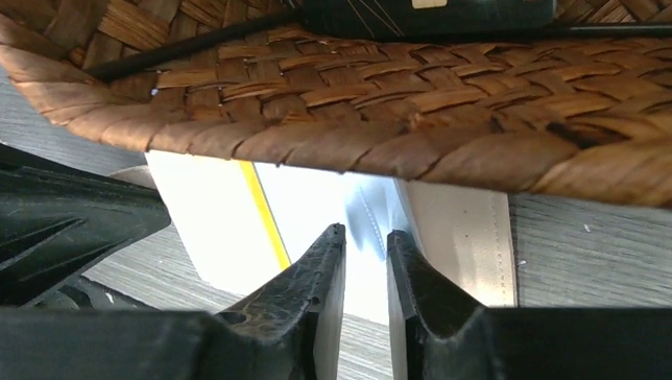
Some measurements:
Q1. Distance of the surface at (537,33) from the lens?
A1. 9.3cm

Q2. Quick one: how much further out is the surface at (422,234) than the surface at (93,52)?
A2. 6.2cm

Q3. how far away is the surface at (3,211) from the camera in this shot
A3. 17.9cm

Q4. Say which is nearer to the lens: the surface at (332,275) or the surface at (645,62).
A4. The surface at (645,62)

